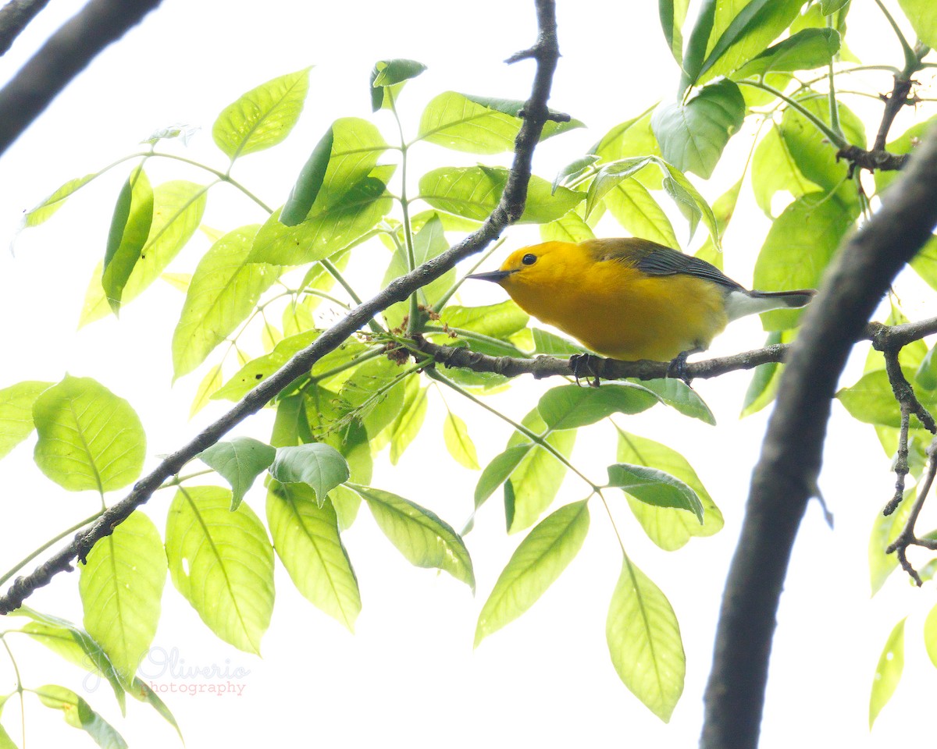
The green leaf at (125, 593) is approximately 31 millimeters in width.
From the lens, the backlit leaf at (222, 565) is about 494 millimeters away.
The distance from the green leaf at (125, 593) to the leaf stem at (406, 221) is 174 millimeters.
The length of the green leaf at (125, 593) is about 63 millimeters.
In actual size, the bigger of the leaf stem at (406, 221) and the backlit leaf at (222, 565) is the leaf stem.
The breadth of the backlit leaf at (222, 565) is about 39 millimeters.
